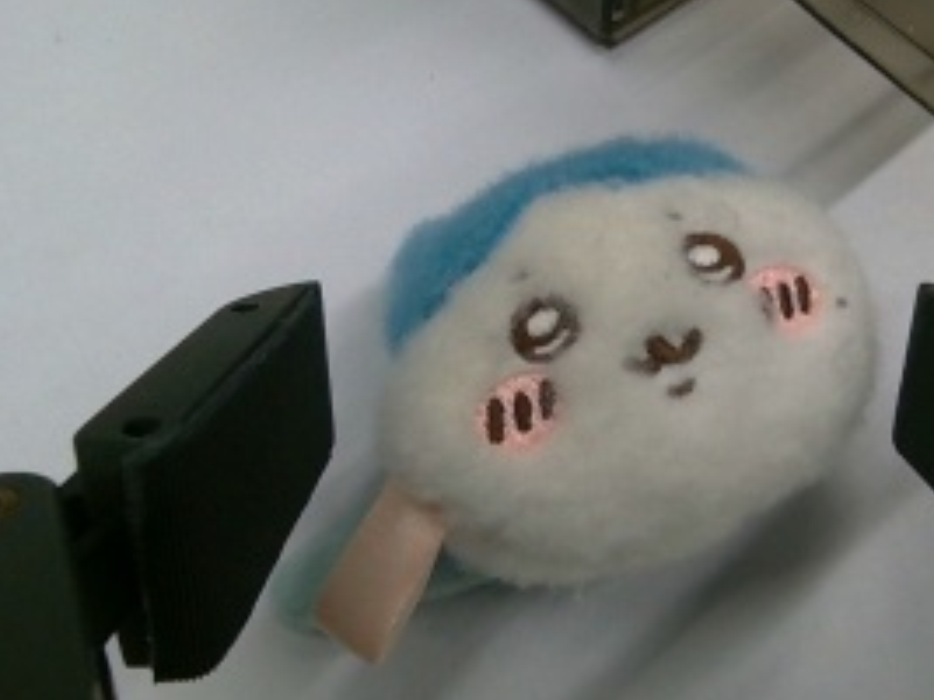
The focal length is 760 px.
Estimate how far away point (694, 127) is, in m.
0.14
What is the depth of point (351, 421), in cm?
11.6
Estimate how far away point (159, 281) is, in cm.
12.6
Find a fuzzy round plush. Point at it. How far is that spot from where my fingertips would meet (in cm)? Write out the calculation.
Where the fingertips would meet: at (634, 335), depth ~ 11.2 cm
Fuzzy round plush: at (620, 376), depth ~ 8.2 cm
Ahead = object depth - fingertip depth = 8.2 - 11.2 = -3.0 cm
Right of the fingertips ~ -0.4 cm
Down from the fingertips ~ 0.4 cm
Straight-line distance = sqrt(ahead**2 + right**2 + down**2) = sqrt((-3.0)**2 + (-0.4)**2 + 0.4**2) = 3.1 cm
